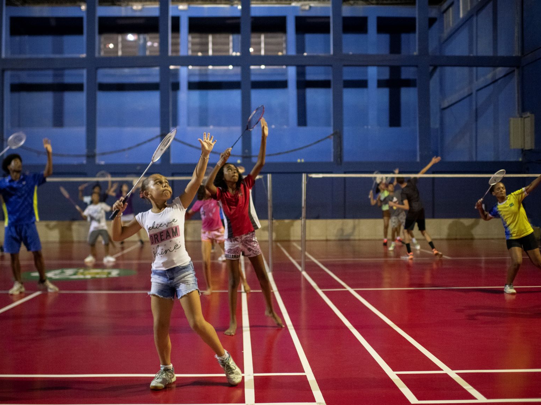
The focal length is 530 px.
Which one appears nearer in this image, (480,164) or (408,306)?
(408,306)

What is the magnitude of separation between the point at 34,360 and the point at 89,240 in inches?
317

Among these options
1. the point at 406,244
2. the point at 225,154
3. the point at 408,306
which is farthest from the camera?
the point at 406,244

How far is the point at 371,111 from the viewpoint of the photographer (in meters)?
22.6

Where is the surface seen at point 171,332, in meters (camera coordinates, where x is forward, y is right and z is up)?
(6.13, -1.15, -1.51)

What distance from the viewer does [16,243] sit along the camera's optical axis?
827 cm

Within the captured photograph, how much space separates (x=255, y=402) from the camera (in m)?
3.91

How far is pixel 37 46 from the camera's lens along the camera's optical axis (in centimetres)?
2365

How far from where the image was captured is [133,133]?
2195cm

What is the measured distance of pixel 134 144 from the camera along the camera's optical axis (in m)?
21.8

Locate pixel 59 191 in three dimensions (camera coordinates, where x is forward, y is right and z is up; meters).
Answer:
(20.62, -8.25, 0.43)

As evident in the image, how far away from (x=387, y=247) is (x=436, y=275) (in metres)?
5.99

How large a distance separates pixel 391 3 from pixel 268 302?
20.3 m

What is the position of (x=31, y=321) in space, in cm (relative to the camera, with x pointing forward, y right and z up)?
(665, -301, -151)

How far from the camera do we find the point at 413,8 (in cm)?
2310

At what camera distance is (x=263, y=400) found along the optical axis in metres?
3.93

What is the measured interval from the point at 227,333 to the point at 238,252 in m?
0.91

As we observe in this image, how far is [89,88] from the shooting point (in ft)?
66.9

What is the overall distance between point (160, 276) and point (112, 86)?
2025 cm

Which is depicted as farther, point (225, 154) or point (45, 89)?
point (45, 89)

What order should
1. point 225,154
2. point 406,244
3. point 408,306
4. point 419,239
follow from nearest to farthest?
point 225,154
point 408,306
point 406,244
point 419,239

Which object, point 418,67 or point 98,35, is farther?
point 98,35

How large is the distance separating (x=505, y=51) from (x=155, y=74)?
46.9ft
